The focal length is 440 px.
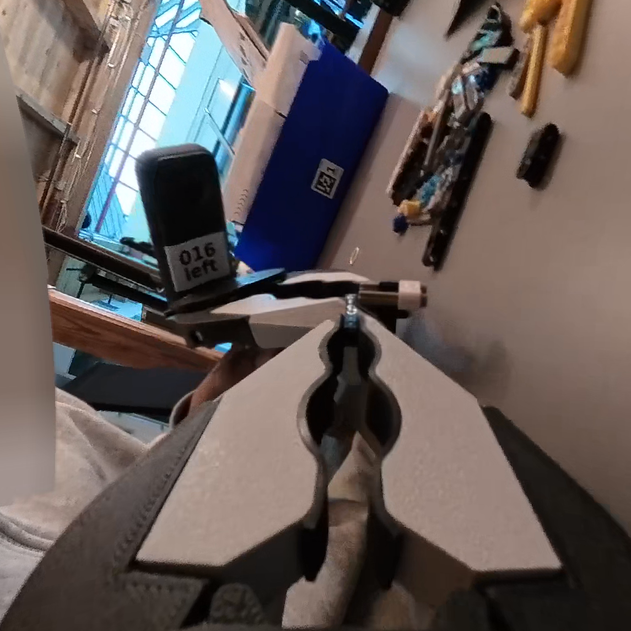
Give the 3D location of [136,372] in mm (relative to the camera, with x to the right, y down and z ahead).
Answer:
(-563, 190, 1446)

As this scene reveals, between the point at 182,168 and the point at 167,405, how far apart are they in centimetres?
103.4

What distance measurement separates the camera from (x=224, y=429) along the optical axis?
88 millimetres

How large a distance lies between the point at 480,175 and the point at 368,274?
0.135 meters

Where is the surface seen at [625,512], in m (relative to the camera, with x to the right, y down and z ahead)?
(0.067, 0.043, 0.088)

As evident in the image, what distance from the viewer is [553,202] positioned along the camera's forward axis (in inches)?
6.30

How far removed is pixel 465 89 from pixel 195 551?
30.8 centimetres

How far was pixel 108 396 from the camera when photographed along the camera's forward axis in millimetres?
1211

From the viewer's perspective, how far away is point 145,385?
4.362 feet

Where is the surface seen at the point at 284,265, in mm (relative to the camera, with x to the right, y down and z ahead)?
(-40, -61, 602)

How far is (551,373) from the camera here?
4.93 inches

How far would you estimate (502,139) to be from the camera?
0.729ft

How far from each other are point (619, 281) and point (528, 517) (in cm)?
8.1

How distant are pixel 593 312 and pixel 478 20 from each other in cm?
31.3

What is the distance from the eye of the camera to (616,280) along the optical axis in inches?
4.63

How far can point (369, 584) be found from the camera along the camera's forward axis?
17.0cm

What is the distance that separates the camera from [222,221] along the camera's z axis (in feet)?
0.956
